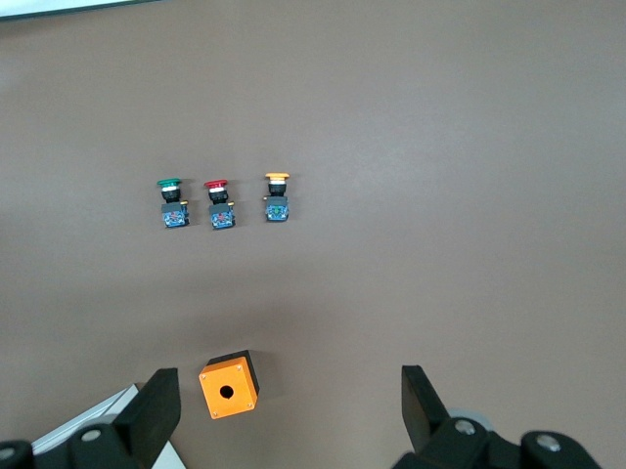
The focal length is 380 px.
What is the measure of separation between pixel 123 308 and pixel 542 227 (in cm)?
73.6

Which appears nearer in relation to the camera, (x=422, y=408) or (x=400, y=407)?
(x=422, y=408)

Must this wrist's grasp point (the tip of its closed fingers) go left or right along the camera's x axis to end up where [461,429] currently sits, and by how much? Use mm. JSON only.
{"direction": "right", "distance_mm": 51}

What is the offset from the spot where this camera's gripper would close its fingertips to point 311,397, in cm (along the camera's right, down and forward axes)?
(0.4, 22.6, 50.6)

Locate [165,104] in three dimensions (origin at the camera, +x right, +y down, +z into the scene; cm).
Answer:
(-24.9, -22.0, 62.7)

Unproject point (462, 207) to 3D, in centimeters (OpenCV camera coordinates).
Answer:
(24.9, -4.8, 64.1)

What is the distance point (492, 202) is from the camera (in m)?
0.64

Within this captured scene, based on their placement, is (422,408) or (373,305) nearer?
(422,408)

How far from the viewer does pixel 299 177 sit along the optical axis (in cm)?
63.7

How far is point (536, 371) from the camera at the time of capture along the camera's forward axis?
66.5 centimetres

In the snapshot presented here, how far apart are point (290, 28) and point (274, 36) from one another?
2.9 centimetres

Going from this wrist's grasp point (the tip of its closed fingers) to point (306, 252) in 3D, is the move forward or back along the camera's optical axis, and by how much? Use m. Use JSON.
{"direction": "forward", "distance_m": 0.484}

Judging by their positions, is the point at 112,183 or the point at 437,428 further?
the point at 112,183

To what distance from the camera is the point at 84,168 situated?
2.083 feet

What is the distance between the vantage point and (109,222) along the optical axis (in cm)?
64.2

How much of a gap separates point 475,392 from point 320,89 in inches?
23.30

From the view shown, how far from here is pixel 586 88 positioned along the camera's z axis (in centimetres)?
62.4

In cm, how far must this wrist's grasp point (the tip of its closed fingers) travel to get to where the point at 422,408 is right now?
6.3

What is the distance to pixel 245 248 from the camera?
647 millimetres

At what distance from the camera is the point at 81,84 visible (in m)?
0.62

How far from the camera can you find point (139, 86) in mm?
624

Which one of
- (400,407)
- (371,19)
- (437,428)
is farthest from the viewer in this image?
(400,407)

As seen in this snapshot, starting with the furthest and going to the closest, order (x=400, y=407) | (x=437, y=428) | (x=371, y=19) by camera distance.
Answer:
1. (x=400, y=407)
2. (x=371, y=19)
3. (x=437, y=428)

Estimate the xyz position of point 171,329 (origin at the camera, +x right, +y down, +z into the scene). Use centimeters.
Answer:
(-25.0, 16.4, 65.8)

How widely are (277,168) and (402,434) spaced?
0.52m

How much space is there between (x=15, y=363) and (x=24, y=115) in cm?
43.1

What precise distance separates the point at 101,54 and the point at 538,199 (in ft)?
2.53
